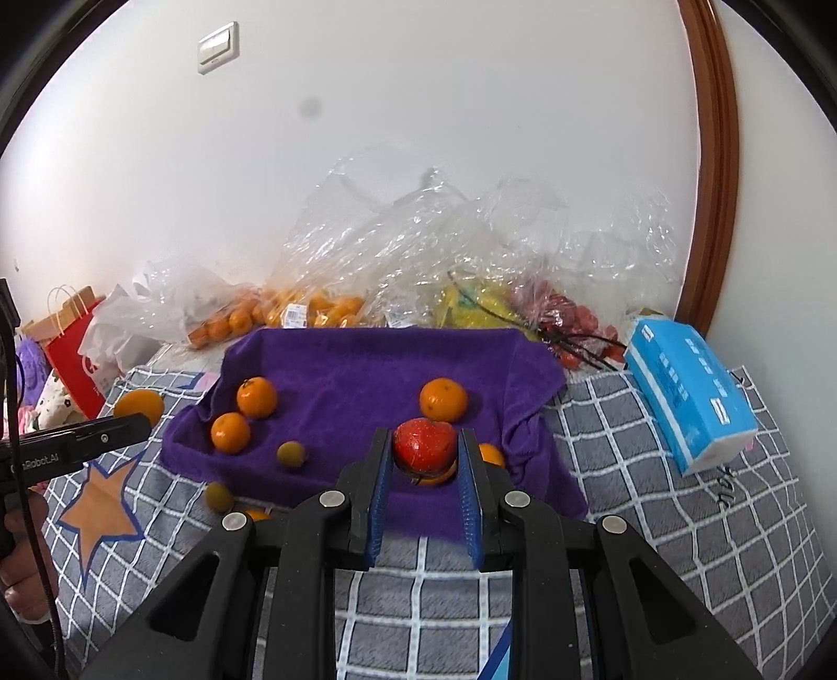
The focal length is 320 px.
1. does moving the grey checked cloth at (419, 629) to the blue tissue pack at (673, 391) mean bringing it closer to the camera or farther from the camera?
farther
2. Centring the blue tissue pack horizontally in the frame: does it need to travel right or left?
left
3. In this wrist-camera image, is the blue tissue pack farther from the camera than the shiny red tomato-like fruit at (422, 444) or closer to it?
farther
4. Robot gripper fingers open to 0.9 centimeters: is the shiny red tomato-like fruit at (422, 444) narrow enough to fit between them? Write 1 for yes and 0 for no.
0
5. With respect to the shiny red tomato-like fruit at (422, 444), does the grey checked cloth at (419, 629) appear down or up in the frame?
down
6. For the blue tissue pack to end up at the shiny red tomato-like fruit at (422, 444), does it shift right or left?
left
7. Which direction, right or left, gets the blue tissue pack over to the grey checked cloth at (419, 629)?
left
